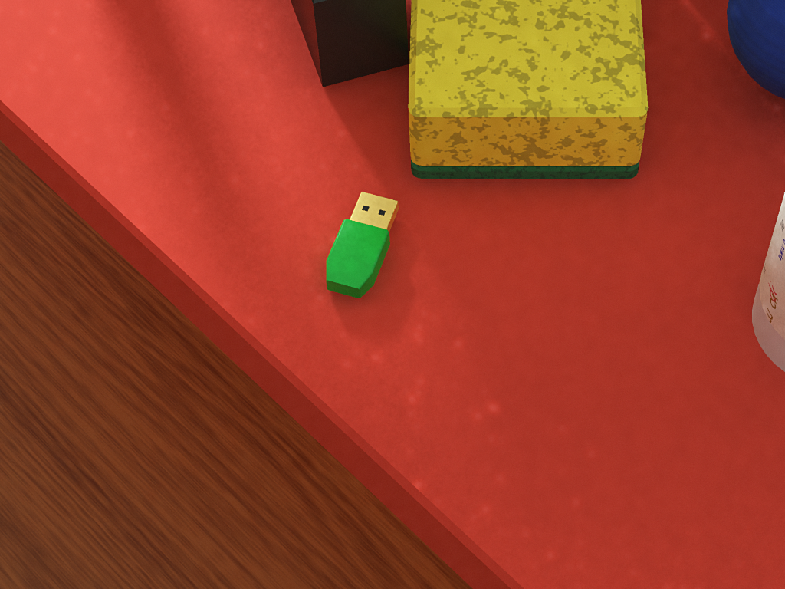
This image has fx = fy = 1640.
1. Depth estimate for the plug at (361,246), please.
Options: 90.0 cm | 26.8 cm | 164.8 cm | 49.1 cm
49.1 cm
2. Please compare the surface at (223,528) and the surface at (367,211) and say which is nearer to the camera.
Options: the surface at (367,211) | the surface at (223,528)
the surface at (367,211)
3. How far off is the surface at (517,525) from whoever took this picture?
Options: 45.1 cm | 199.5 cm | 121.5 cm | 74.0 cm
45.1 cm
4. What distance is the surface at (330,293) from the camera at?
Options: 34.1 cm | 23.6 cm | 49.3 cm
49.3 cm
